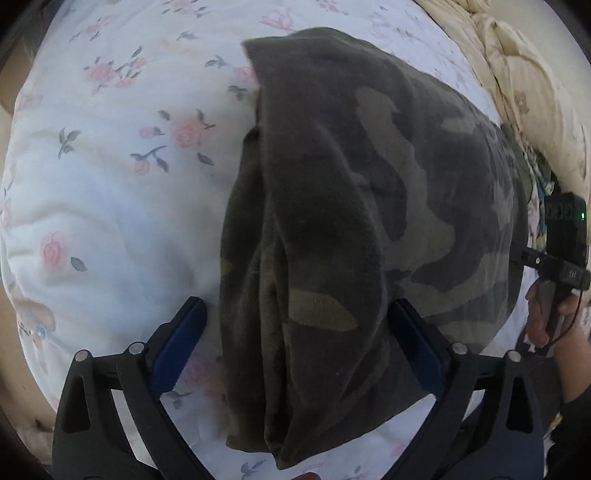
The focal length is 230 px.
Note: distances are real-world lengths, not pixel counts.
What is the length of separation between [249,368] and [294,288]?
0.05 meters

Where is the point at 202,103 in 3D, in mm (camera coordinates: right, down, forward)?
(-54, -77, 107)

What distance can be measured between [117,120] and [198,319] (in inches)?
4.57

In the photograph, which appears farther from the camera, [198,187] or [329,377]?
[198,187]

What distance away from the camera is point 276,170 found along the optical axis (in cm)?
8.7

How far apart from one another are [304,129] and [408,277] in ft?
0.32

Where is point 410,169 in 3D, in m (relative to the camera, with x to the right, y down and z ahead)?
(0.064, -0.038, 0.113)

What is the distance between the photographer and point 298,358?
82mm

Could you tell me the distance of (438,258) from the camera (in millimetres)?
127

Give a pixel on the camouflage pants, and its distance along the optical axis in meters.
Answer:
(351, 206), 0.087 meters

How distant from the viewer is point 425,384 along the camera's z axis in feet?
0.20

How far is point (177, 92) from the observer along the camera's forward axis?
101mm

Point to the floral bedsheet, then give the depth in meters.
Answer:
(110, 206), 0.085 meters

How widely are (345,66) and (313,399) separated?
17.2cm

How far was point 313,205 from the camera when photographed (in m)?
0.09

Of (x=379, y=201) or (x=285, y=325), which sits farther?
(x=379, y=201)

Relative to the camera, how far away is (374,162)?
0.10m

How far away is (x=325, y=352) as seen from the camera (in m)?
0.08

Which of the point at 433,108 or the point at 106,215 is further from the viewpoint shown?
the point at 433,108

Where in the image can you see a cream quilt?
[523, 81]
